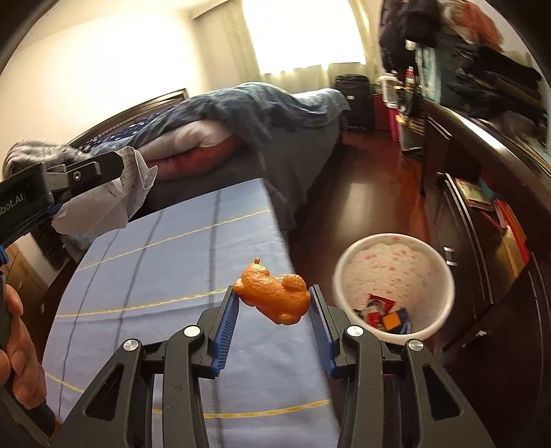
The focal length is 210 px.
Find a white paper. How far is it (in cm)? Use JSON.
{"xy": [104, 209], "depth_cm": 11.4}
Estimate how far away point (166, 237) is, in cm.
40.1
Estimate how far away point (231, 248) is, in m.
0.33
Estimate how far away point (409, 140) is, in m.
1.47
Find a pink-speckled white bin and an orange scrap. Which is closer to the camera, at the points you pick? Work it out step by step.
Pink-speckled white bin: at (435, 310), depth ~ 28.6 cm
Orange scrap: at (284, 302), depth ~ 10.9 cm
Compare the depths: 10.9 < 28.6
Answer: orange scrap
